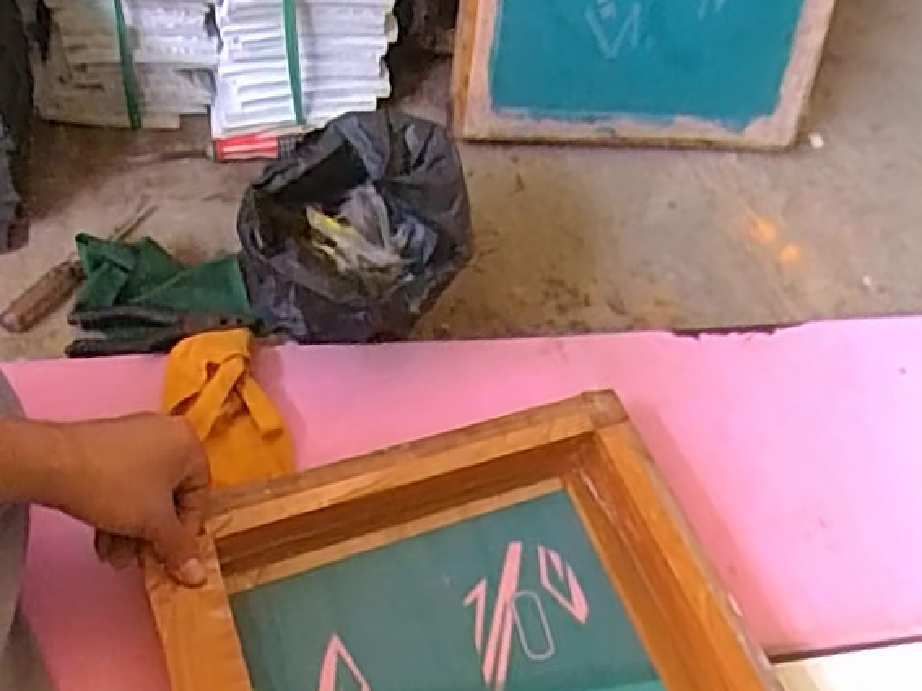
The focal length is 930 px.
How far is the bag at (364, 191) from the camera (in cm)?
75.9
